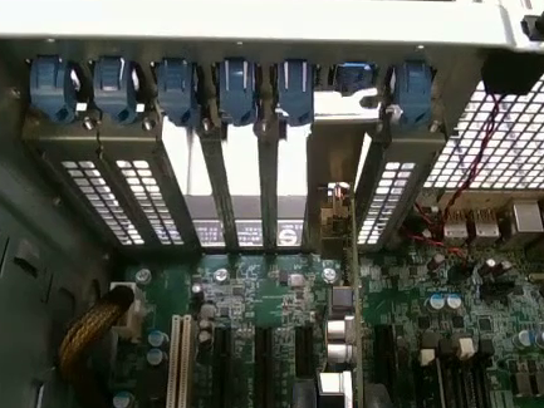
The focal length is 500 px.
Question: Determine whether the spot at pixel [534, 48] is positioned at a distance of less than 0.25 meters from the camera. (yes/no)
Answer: Yes

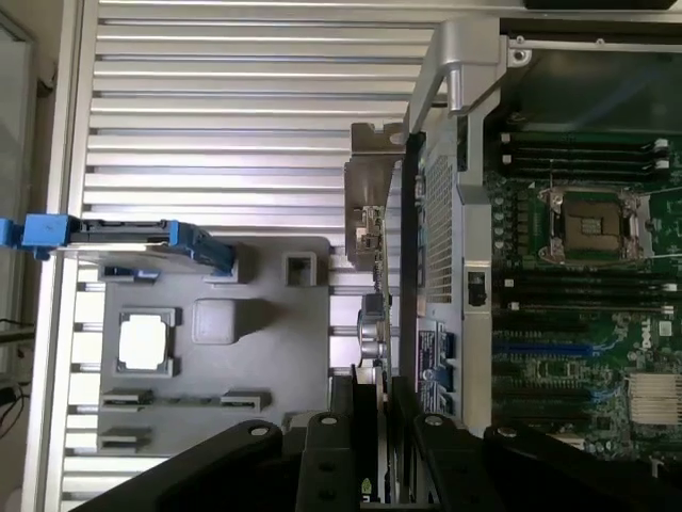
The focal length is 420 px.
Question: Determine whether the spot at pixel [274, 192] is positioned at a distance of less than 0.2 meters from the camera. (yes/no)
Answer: No

